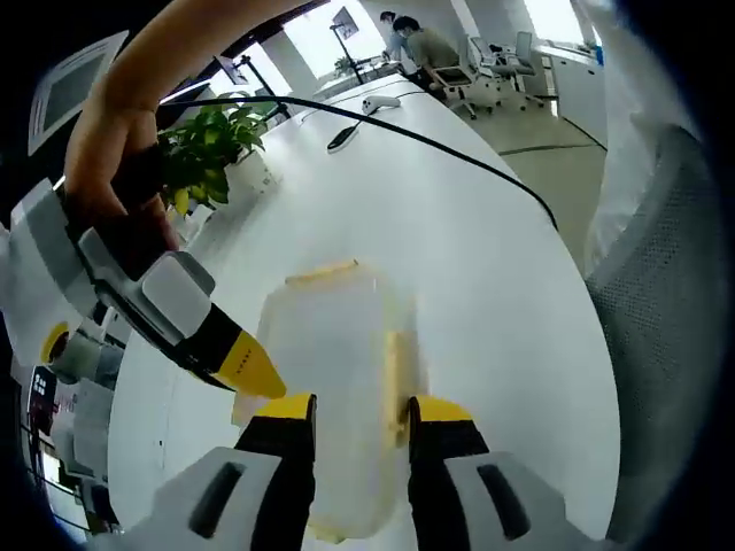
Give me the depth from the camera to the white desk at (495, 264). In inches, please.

8.0 in

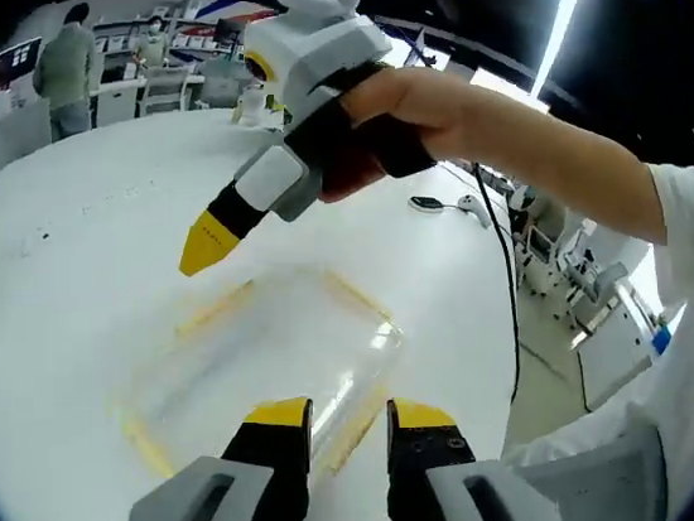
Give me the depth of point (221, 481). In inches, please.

1.6 in

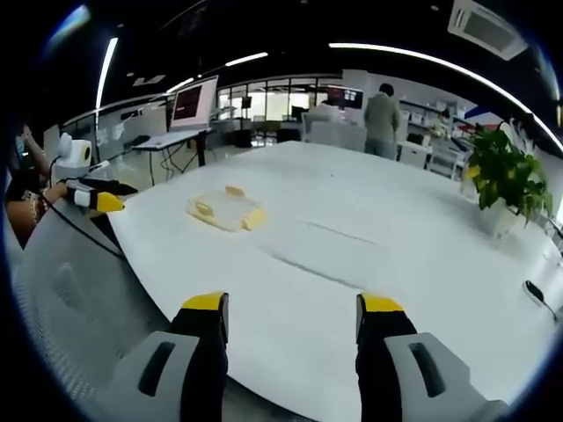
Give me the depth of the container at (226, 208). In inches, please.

15.5 in

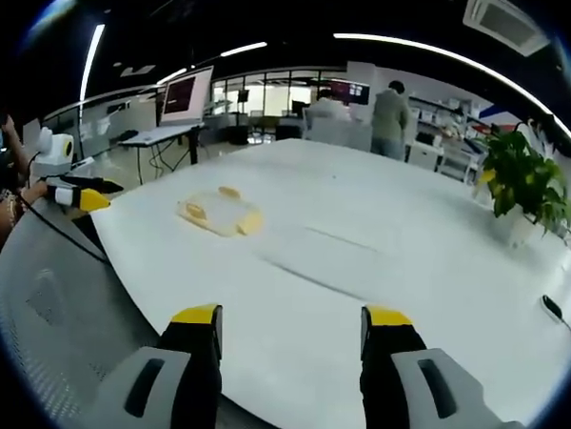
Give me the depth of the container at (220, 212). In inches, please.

15.5 in

